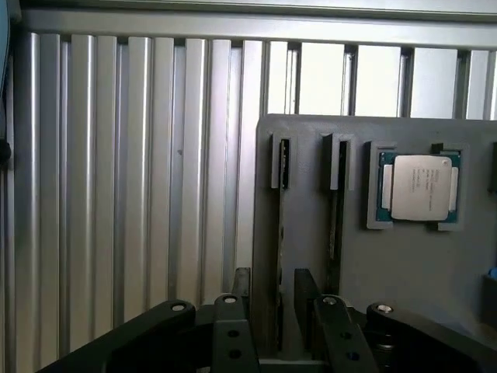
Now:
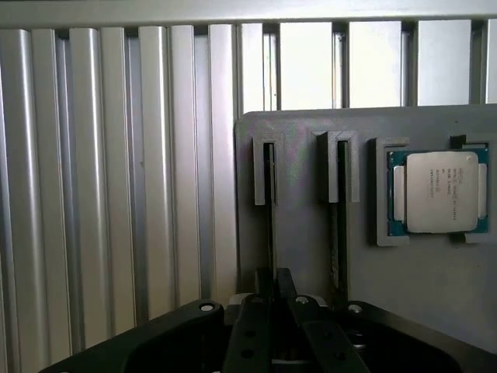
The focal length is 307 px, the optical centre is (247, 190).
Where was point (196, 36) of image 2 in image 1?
[232, 48]
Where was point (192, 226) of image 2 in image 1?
[219, 204]
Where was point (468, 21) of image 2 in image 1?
[455, 50]
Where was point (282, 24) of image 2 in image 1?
[303, 43]
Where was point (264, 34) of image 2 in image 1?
[288, 50]
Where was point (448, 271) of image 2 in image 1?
[423, 252]
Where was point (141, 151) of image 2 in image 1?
[181, 141]
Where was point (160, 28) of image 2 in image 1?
[203, 40]
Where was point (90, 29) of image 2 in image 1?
[146, 38]
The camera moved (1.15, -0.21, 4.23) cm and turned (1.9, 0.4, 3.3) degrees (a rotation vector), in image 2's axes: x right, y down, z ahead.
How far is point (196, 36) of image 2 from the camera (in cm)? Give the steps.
In image 1: (232, 48)
Lens distortion: small
Corrected for the turn = (232, 48) rotated by (-1.9, -0.4, -3.3) degrees = (222, 61)
Parallax in x = 222 − 196 = 26 px
Pixels from centre = 222 − 247 = -25 px
Depth = (focal length × move right − pixels from centre × move ahead) / parallax = (307 × 1.15 − (-25) × 4.23) / 26 = (353.05 − (-105.75)) / 26 = 458.8 / 26 = 17.6 cm
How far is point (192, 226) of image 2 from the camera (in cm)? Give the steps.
In image 1: (219, 204)
Lens distortion: small
Corrected for the turn = (219, 204) rotated by (-1.9, -0.4, -3.3) degrees = (218, 216)
Parallax in x = 218 − 192 = 26 px
Pixels from centre = 218 − 247 = -29 px
Depth = (focal length × move right − pixels from centre × move ahead) / parallax = (307 × 1.15 − (-29) × 4.23) / 26 = (353.05 − (-122.67)) / 26 = 475.72 / 26 = 18.3 cm
